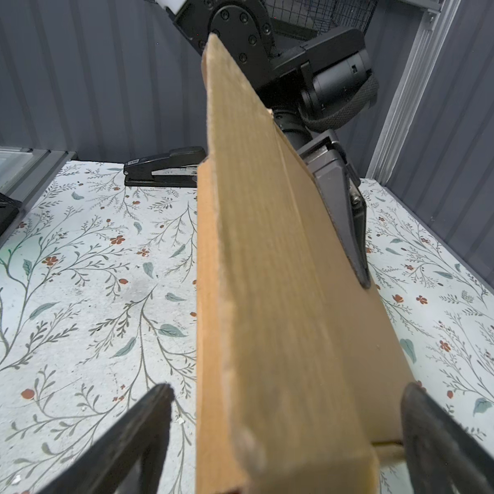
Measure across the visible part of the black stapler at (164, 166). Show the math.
True size: about 5.8 cm
Opposite edges: (164, 186), (165, 153)
Size in the image = sqrt((165 - 164)^2 + (186 - 153)^2) = 33 px
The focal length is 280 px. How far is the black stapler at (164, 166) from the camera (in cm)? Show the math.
Distance = focal length * true size / size in the image = 280 * 5.8 / 33 = 49.2 cm
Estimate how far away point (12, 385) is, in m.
0.240
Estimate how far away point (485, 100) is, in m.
0.517
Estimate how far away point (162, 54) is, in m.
0.524
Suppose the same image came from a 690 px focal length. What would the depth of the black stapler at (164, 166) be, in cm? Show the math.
Distance = focal length * true size / size in the image = 690 * 5.8 / 33 = 121.3 cm
